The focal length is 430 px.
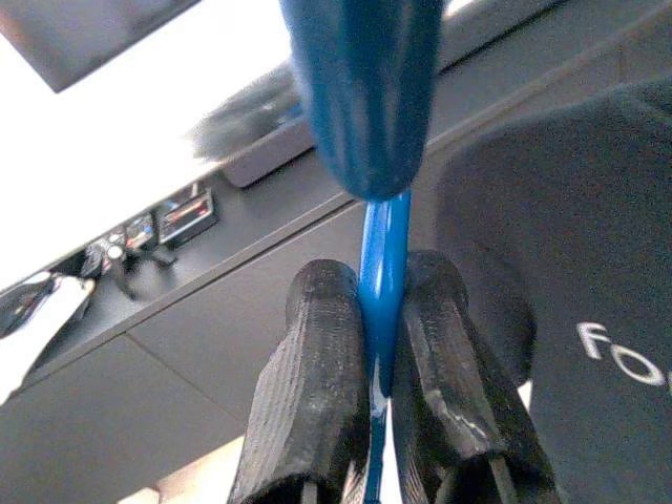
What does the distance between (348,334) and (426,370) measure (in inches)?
0.54

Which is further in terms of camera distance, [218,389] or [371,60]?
[218,389]

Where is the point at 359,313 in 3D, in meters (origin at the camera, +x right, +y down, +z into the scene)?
(0.004, 0.011, 0.078)

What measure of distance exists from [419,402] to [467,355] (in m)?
0.010

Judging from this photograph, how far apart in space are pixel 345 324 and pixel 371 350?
13 mm

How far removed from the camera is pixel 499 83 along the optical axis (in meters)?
0.552

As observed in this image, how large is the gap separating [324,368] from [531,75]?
581 millimetres

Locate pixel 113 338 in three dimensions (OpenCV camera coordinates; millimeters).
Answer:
(-309, 119, 582)

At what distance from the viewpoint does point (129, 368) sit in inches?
24.29

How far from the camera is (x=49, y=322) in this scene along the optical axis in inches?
23.60

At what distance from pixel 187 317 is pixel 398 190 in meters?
0.567

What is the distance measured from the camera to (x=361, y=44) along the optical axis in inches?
2.41

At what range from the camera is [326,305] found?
0.075 m

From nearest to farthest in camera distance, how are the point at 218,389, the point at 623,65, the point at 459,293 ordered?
1. the point at 459,293
2. the point at 623,65
3. the point at 218,389

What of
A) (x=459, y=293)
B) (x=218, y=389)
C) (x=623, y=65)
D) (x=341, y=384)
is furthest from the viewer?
(x=218, y=389)

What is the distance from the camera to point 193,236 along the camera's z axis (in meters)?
0.639

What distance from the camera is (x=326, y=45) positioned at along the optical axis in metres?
0.063

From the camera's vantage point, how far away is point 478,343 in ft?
0.216

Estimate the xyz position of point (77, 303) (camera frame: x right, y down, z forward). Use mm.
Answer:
(-381, 76, 616)

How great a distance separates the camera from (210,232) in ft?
2.045

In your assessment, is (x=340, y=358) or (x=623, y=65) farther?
(x=623, y=65)

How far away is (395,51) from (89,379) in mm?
693
